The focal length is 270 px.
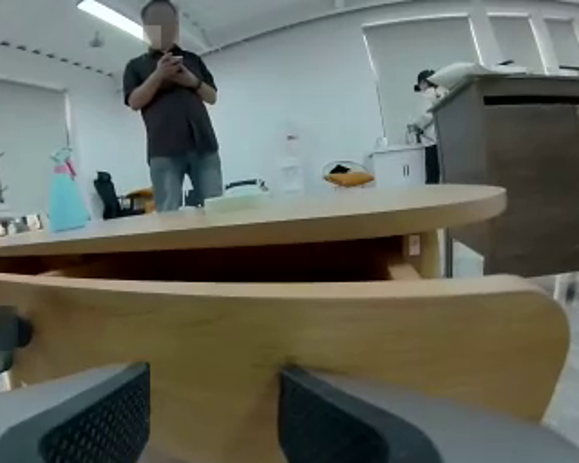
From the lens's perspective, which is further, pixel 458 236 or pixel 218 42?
pixel 218 42

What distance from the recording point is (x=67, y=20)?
196.2 centimetres

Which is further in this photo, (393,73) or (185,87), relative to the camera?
(393,73)

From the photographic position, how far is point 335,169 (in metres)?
3.26

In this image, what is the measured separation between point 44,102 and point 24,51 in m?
0.76

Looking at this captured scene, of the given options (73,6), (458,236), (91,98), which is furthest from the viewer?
(91,98)

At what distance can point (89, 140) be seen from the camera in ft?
10.66

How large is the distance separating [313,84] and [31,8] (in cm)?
343.0

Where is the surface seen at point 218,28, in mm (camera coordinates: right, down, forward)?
(-836, -2814, 3155)

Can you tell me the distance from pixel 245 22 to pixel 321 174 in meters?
2.32

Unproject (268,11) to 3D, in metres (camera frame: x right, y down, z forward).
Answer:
(-0.123, -2.886, 3.059)

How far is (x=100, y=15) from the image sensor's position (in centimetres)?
177.1

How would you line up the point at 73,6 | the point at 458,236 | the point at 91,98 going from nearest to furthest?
the point at 458,236 < the point at 73,6 < the point at 91,98

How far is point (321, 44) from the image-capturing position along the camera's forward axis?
3.26 meters

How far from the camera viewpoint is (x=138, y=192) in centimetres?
377.0

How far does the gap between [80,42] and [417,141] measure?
445.9 centimetres

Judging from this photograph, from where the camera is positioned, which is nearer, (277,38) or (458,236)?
(458,236)

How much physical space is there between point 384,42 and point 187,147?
3350 mm

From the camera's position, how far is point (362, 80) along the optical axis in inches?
129.52

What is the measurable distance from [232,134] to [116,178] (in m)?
2.03

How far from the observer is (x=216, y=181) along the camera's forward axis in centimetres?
131.5

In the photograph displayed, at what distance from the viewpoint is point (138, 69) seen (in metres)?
1.12

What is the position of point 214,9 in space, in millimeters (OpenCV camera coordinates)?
(-772, -2756, 2743)
